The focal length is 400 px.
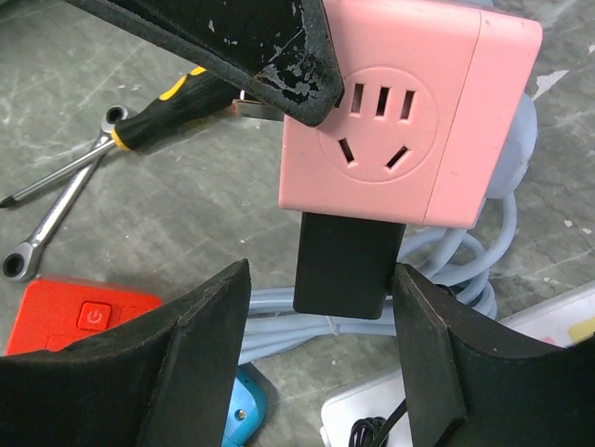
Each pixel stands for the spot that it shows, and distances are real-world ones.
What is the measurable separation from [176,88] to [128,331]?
21.0cm

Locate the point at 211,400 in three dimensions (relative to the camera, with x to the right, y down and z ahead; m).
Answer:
(-0.022, 0.046, 0.108)

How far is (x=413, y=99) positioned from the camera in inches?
3.90

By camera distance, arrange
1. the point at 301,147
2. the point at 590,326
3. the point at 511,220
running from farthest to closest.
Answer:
the point at 511,220 → the point at 590,326 → the point at 301,147

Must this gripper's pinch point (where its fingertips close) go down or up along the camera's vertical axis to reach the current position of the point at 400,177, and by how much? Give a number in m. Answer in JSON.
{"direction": "up", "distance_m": 0.031}

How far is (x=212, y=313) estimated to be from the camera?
108 mm

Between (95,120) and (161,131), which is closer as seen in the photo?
(161,131)

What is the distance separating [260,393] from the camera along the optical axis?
22.7cm

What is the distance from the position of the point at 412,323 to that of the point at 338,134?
0.176 feet

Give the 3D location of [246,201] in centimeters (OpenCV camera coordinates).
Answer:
(-3.2, -1.4, 26.5)

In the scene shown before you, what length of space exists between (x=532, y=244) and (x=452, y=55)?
169mm

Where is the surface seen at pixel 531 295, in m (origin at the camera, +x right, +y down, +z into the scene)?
(0.132, 0.041, 0.215)

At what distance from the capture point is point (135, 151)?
0.956 ft

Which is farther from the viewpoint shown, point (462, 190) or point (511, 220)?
point (511, 220)

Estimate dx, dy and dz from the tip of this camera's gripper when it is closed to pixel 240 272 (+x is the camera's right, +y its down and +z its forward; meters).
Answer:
(-0.028, -0.002, -0.012)

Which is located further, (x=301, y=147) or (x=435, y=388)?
(x=301, y=147)

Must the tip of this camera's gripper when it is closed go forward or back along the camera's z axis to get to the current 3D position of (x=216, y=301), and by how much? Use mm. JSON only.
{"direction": "back", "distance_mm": 37}

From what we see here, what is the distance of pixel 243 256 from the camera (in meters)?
0.258

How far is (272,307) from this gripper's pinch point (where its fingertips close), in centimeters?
9.6

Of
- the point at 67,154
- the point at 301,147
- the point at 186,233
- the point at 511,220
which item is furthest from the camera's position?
the point at 67,154

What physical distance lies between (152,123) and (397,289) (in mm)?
209

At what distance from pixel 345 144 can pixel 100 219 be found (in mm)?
231

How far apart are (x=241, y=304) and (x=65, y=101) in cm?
25.9

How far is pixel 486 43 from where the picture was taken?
9.1 centimetres

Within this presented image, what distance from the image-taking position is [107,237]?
28.2 cm

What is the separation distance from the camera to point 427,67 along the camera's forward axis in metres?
0.095

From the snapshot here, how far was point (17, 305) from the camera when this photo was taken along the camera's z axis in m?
0.286
